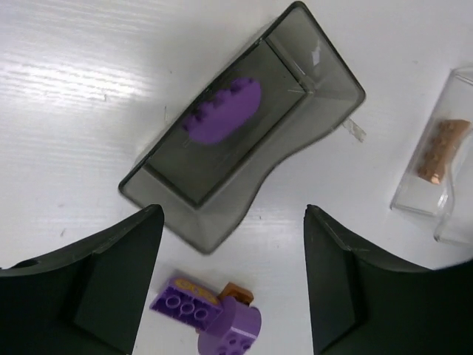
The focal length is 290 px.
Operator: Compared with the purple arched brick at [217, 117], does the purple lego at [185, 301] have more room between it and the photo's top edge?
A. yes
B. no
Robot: A
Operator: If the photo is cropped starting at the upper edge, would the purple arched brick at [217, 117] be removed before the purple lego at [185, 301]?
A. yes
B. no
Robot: A
